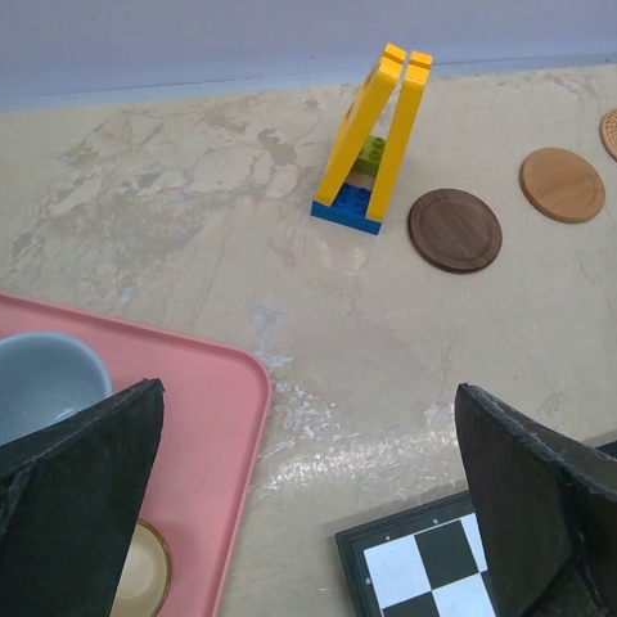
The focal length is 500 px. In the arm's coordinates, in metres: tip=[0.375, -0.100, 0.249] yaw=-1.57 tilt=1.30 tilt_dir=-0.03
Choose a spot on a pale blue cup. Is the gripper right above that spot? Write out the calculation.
Pale blue cup: pixel (32, 379)
Spot straight below the gripper: (285, 490)
Offset right in the picture ~ -0.157 m
Offset up in the picture ~ 0.053 m
Picture right, in the arm's axes = (cos(yaw), sin(yaw)) = (cos(-1.57), sin(-1.57)) = (0.001, -1.000)
Picture up, in the arm's axes = (-sin(yaw), cos(yaw)) = (1.000, 0.001)
Move = offset right * picture right + offset up * picture up = -0.157 * (0.001, -1.000) + 0.053 * (1.000, 0.001) = (0.053, 0.157) m
Goal = tip + move = (0.375, -0.100) + (0.053, 0.157) = (0.428, 0.057) m
Distance to move = sqrt(0.053**2 + 0.157**2) = 0.166 m
Lined up (within 0.02 m)? 0.166 >= 0.02, so no
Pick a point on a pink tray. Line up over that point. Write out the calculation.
Pink tray: pixel (217, 386)
Spot straight below the gripper: (285, 490)
Offset right in the picture ~ -0.054 m
Offset up in the picture ~ 0.074 m
Picture right, in the arm's axes = (cos(yaw), sin(yaw)) = (cos(-1.57), sin(-1.57)) = (0.001, -1.000)
Picture up, in the arm's axes = (-sin(yaw), cos(yaw)) = (1.000, 0.001)
Move = offset right * picture right + offset up * picture up = -0.054 * (0.001, -1.000) + 0.074 * (1.000, 0.001) = (0.074, 0.054) m
Goal = tip + move = (0.375, -0.100) + (0.074, 0.054) = (0.449, -0.046) m
Distance to move = sqrt(0.074**2 + 0.054**2) = 0.092 m
Lined up before moving (within 0.02 m)? 0.092 >= 0.02, so no
